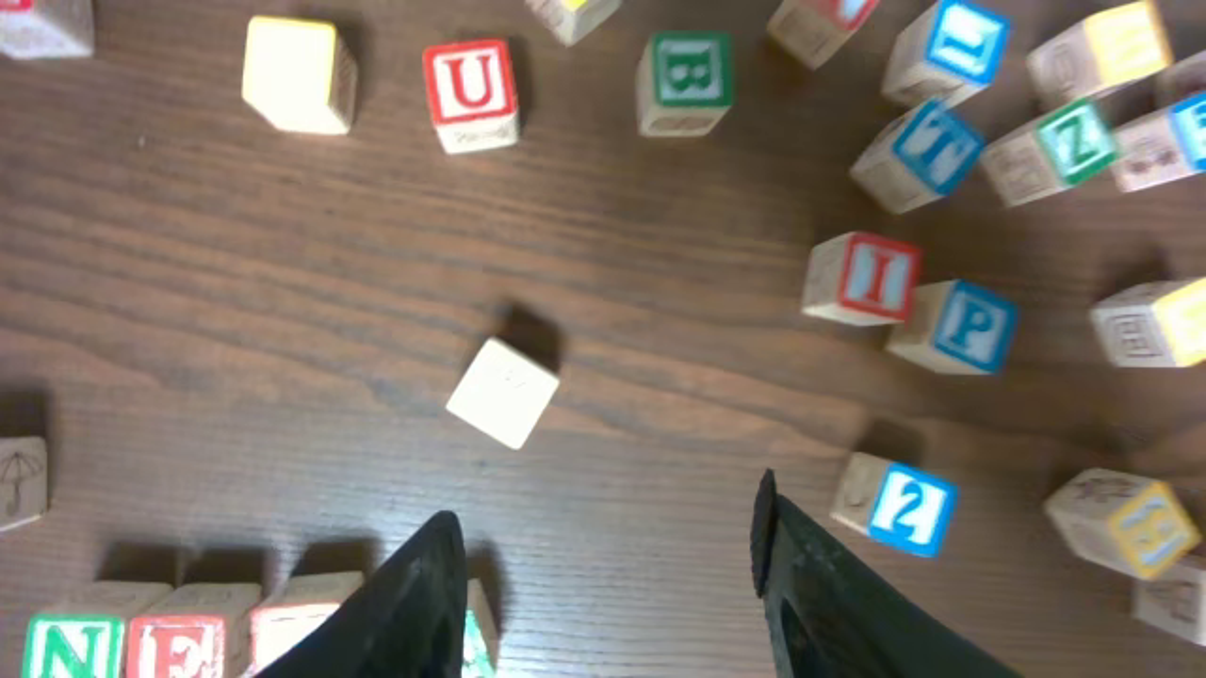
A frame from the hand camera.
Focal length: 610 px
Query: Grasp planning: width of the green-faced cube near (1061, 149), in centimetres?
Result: 3.1 centimetres
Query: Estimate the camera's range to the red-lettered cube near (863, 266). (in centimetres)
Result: 23.4 centimetres
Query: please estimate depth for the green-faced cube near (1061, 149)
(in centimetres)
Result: 24.6 centimetres
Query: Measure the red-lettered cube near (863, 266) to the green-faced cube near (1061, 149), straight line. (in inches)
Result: 3.9 inches
